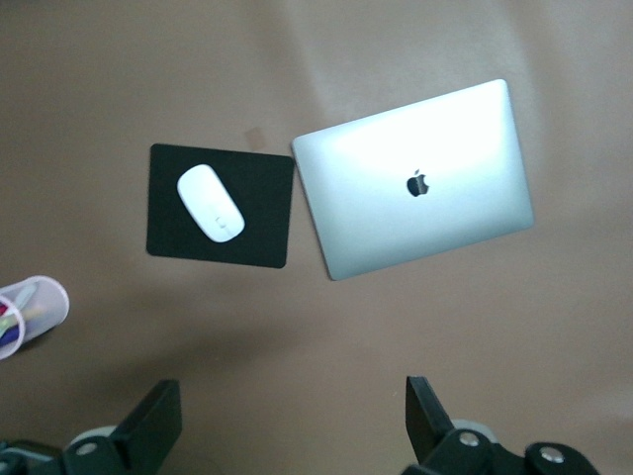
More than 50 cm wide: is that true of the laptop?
nope
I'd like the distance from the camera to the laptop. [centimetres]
53.7 cm
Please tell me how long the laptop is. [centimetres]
30.4 cm
